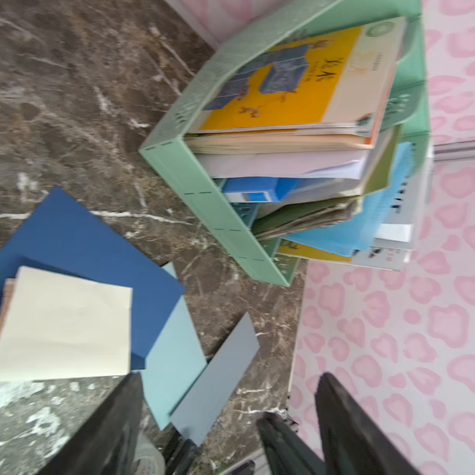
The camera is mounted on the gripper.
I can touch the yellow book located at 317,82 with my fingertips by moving 10.2 cm to the right, 9.8 cm up and 29.2 cm forward.
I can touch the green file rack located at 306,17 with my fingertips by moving 8.5 cm to the right, 15.8 cm up and 30.3 cm forward.
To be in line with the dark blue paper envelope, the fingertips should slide 18.8 cm to the left.
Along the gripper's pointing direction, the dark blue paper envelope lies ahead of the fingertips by 20.3 cm.
